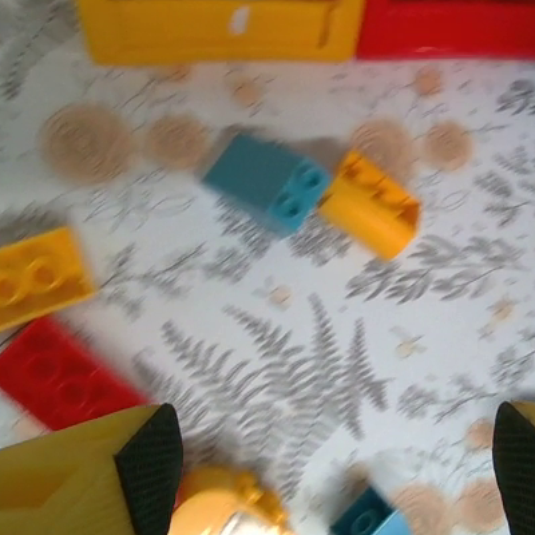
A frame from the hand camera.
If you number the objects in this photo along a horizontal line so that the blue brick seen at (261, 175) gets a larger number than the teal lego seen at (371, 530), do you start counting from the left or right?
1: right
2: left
1
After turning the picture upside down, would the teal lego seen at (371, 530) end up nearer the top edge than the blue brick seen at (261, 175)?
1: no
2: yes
2
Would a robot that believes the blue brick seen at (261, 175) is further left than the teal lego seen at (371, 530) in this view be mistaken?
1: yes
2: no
2
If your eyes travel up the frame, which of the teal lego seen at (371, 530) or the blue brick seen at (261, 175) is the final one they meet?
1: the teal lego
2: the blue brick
2
